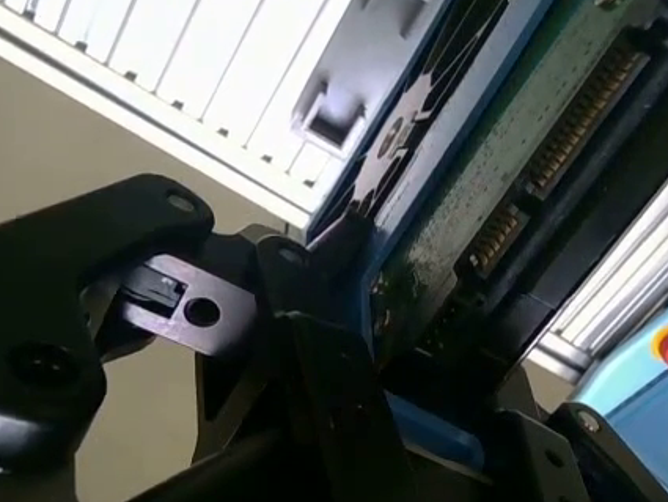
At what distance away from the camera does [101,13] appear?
1.576ft

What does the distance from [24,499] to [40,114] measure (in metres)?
1.448

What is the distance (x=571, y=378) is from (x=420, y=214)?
1.762 ft

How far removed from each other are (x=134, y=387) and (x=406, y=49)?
1374 mm

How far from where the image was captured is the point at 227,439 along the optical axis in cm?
9.7

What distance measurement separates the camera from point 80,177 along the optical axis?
1409 mm

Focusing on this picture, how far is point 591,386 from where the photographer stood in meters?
0.563

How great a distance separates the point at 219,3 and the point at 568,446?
447 mm

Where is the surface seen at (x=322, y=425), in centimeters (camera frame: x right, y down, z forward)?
(-0.1, 2.2, 7.8)

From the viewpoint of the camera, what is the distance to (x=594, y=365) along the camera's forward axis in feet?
1.868

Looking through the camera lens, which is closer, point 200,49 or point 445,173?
point 445,173

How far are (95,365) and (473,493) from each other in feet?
0.190

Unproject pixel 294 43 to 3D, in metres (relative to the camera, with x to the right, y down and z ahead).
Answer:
(-0.029, -0.156, 0.482)

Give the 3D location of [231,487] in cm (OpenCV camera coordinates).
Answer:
(-1.2, 2.8, 7.4)

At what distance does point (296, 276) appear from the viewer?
0.382 ft

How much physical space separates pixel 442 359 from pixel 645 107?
2.12 inches

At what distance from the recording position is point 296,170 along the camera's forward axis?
1.723 feet

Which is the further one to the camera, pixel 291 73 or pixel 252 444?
pixel 291 73

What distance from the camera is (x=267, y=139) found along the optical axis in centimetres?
51.5

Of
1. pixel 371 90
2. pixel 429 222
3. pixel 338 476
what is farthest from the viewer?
pixel 371 90

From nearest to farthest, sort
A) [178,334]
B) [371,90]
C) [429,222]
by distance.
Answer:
[178,334], [429,222], [371,90]

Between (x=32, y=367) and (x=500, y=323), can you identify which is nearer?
(x=32, y=367)

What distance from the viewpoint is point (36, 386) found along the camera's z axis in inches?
2.72
